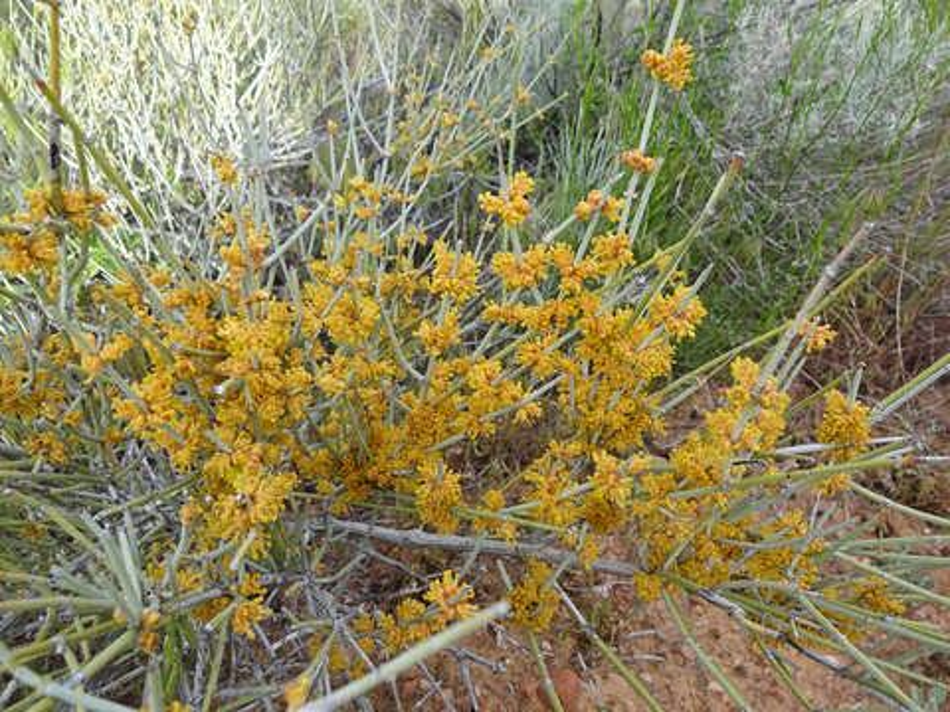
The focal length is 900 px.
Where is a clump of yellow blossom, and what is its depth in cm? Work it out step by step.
Location: (535, 598)
Endpoints: (531, 629), (537, 560)
Size in the image = √((537 − 531)² + (629 − 560)²) = 69 px
Actual size ≈ 2.5 cm
Distance from the camera = focal length × actual size ÷ size in the image = 900 × 2.5 ÷ 69 = 32.6 cm
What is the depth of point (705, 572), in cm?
30.7
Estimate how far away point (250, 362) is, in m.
0.265
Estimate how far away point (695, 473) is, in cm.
28.0
